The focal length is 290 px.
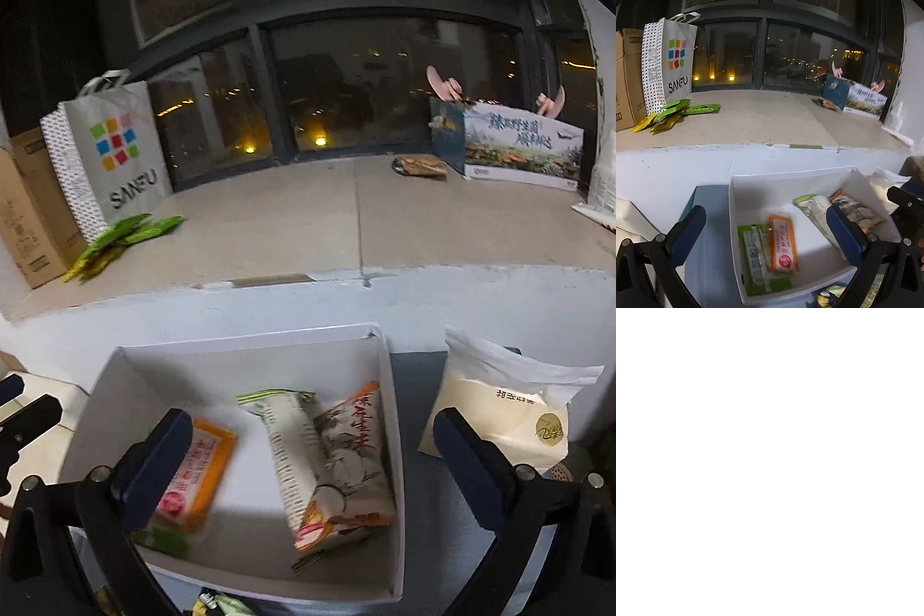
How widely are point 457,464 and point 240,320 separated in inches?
11.53

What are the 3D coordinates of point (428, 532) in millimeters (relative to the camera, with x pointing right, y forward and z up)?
(107, 183, -195)

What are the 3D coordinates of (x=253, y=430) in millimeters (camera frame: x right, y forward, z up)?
(-60, 294, -133)

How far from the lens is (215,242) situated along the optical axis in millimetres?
402

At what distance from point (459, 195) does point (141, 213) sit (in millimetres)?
732

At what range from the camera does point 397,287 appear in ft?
0.929

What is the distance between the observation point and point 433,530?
18.4 cm

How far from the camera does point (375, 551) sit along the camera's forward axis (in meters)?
0.175

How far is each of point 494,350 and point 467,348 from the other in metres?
0.021

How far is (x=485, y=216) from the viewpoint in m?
0.331

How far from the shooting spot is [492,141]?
389 millimetres

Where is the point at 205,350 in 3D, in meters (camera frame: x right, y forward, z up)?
(-0.097, 0.262, -0.039)

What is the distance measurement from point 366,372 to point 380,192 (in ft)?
0.999

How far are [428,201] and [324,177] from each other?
24.3 cm

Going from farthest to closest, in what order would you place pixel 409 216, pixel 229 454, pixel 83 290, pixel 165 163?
pixel 165 163 > pixel 83 290 > pixel 409 216 > pixel 229 454

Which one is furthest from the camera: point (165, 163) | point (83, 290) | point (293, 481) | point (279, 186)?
point (165, 163)

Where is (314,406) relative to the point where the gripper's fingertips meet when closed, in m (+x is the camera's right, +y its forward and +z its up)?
(0.005, 0.161, -0.056)

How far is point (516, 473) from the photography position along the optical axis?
5.7 cm

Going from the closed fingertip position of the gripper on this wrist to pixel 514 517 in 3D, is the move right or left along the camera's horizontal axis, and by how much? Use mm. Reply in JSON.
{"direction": "right", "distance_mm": 49}

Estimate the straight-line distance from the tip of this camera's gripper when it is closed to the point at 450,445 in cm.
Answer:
6.4

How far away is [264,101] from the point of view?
602 millimetres

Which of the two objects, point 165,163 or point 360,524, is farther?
point 165,163

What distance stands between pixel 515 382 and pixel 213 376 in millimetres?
276

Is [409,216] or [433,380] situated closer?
[433,380]

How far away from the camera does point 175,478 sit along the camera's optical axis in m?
0.237

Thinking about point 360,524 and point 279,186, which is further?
point 279,186

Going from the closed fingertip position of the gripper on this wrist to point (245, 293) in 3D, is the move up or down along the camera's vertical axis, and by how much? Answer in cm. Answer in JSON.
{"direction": "up", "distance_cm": 6.1}
